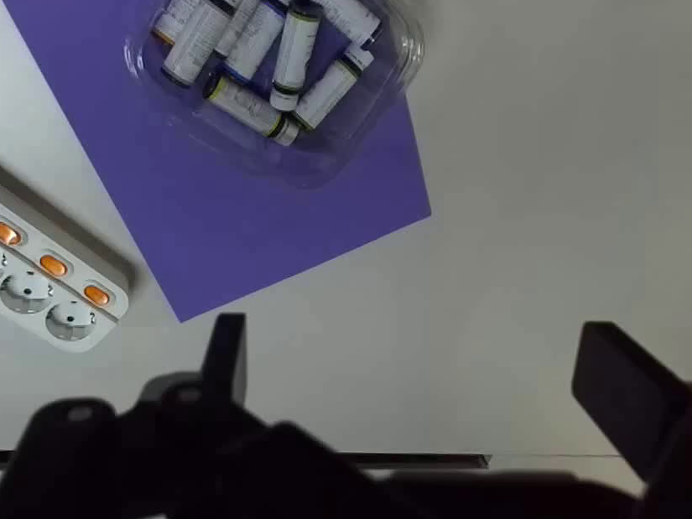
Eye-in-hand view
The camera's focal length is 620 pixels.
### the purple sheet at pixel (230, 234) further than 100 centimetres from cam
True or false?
false

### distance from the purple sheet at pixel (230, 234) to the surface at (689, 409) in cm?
45.0

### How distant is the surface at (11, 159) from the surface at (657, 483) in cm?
47.7

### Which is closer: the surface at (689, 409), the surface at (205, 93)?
surface at (689, 409)

